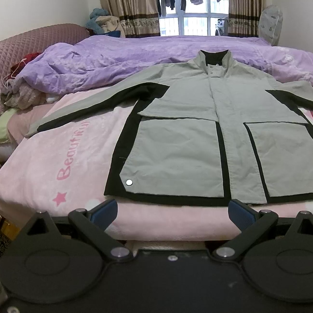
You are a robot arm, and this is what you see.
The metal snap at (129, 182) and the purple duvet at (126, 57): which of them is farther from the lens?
The purple duvet is the farther one.

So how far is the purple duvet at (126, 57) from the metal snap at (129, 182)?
Roughly 78.9 centimeters in a straight line.

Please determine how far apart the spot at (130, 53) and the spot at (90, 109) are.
Straight line: 51.9 centimeters.

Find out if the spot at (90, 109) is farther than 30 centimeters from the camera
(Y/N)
Y.

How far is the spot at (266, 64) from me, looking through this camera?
Looks like 61.8 centimeters.

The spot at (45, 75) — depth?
Roughly 73.9 centimeters from the viewpoint.

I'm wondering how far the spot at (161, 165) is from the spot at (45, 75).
~84.6 centimeters

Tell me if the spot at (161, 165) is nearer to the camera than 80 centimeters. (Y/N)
Y.

